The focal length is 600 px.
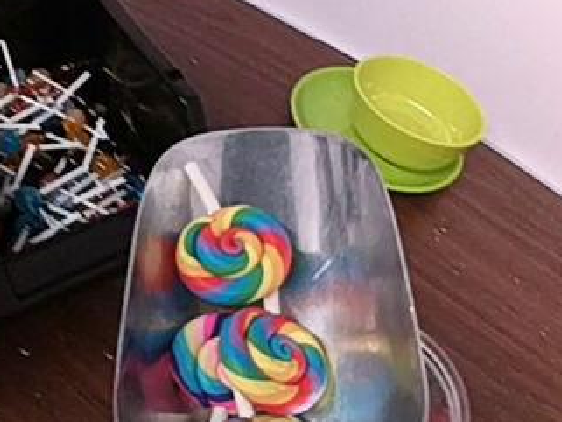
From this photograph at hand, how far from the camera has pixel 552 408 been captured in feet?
1.183

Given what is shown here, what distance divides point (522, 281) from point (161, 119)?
1.000 feet

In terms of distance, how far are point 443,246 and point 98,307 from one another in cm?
25.3

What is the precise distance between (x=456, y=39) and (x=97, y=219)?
1.316ft

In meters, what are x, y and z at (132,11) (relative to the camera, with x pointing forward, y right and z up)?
(0.547, -0.143, 0.196)

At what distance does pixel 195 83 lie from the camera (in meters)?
0.489

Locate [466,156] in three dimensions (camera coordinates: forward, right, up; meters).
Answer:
(0.521, 0.168, 0.051)

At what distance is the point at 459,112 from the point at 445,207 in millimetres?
86

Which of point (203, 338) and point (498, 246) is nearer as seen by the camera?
point (203, 338)

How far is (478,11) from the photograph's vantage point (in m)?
0.497

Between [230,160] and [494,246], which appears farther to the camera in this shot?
[494,246]

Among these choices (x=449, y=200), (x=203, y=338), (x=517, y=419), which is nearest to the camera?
(x=203, y=338)

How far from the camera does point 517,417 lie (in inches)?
13.74

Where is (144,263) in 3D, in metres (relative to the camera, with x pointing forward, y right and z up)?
(0.122, -0.029, -0.011)

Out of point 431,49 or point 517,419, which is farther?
point 431,49

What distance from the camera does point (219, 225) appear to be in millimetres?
138

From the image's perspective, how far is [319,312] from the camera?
130 millimetres

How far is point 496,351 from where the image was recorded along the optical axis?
381 millimetres

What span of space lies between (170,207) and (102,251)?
0.120 m

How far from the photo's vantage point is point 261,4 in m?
0.618

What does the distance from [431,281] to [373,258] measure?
29.8cm

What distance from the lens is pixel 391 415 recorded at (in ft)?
0.335

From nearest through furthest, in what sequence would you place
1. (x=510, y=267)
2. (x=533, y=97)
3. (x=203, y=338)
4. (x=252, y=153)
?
(x=203, y=338), (x=252, y=153), (x=510, y=267), (x=533, y=97)
